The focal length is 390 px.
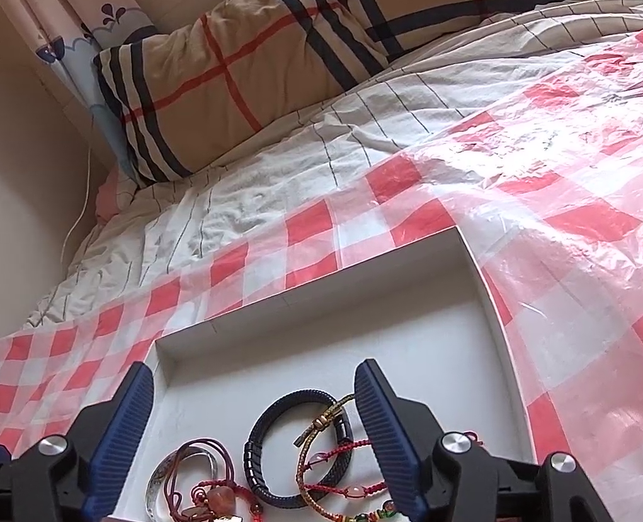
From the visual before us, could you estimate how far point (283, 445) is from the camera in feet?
0.753

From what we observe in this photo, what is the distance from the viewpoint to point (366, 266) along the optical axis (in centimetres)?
28.0

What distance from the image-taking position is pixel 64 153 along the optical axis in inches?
38.69

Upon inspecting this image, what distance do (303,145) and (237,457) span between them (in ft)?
1.798

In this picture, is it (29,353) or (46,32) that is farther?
(46,32)

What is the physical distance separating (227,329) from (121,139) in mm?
765

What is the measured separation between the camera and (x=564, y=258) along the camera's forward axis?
206mm

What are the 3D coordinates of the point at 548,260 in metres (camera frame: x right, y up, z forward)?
(0.146, 0.002, 0.216)

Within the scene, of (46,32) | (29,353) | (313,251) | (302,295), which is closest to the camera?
(302,295)

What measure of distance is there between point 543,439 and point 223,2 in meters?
0.968

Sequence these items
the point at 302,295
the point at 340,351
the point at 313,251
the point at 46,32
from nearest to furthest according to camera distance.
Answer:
1. the point at 340,351
2. the point at 302,295
3. the point at 313,251
4. the point at 46,32

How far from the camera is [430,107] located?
541mm

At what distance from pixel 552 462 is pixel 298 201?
483mm

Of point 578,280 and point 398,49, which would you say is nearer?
point 578,280

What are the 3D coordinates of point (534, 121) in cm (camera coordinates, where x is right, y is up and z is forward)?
(23.8, 15.0, 35.7)

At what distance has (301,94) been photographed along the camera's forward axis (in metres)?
0.741

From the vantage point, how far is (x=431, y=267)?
0.892 feet

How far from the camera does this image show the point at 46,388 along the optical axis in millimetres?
435

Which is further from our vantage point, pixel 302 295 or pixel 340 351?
pixel 302 295

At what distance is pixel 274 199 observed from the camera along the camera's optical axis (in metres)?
0.570

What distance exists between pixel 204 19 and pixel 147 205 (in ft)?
1.581

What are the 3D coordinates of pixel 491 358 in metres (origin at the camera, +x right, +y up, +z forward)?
(0.102, -0.056, 0.209)

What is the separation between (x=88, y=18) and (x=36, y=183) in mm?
491
